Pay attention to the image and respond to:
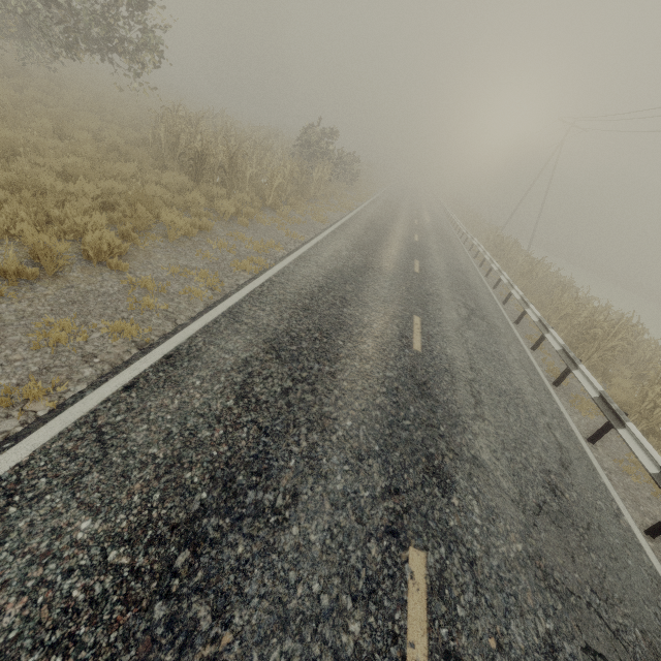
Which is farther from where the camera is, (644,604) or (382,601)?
(644,604)

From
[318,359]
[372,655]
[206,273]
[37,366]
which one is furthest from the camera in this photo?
[206,273]

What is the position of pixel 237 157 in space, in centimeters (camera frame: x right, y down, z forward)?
(-332, -615, 1175)

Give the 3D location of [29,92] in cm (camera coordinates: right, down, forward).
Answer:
(-1152, -911, 1265)

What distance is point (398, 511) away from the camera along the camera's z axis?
11.6ft

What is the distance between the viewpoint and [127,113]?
1712cm

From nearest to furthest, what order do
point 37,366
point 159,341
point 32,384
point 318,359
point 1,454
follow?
point 1,454 → point 32,384 → point 37,366 → point 159,341 → point 318,359

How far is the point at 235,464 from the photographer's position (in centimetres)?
334

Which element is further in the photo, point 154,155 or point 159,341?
point 154,155

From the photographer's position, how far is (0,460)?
107 inches

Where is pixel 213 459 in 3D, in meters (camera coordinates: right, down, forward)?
(-1.17, 1.29, 3.31)

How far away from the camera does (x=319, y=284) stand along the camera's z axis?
794 cm

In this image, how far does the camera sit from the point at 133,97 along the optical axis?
69.8 ft

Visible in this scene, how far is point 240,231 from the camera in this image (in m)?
9.55

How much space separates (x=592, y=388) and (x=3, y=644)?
922cm

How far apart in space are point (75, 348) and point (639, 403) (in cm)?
1168

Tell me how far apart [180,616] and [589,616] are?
157 inches

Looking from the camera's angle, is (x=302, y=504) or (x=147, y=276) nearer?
(x=302, y=504)

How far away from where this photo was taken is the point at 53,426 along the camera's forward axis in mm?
3086

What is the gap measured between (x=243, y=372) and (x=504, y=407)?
4913mm

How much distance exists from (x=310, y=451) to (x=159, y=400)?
70.4 inches

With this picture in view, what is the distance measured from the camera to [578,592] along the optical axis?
3.58 metres

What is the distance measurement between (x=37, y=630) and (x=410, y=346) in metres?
6.12
